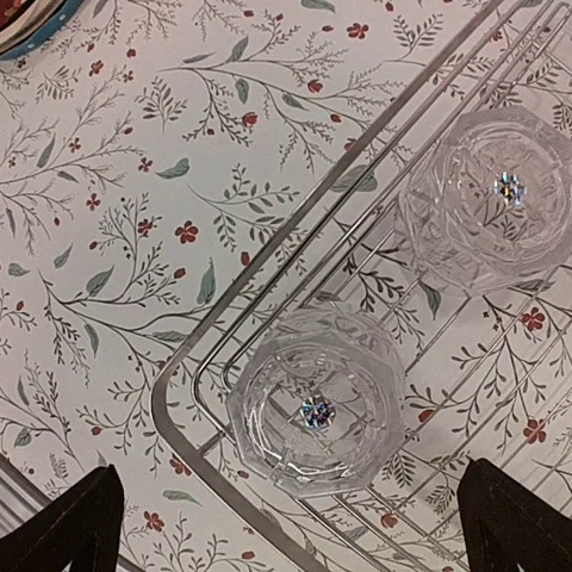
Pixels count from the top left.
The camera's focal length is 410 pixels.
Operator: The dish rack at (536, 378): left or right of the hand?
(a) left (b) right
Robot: b
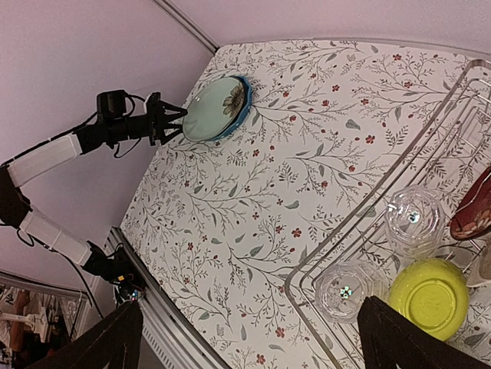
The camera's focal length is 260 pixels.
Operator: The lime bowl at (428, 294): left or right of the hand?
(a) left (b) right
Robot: b
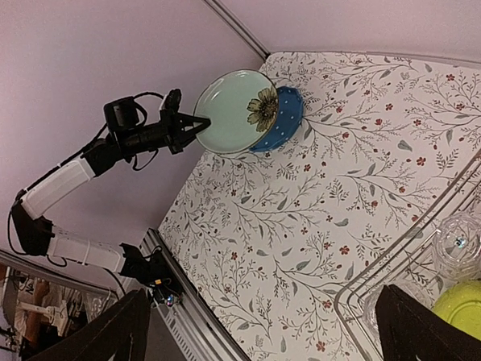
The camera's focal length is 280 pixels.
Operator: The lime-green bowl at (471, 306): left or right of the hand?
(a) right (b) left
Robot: a
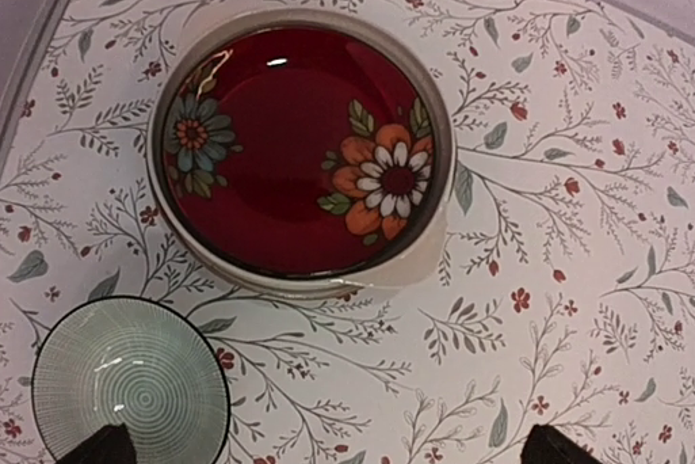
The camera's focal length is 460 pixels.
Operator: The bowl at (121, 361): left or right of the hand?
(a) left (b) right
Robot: a
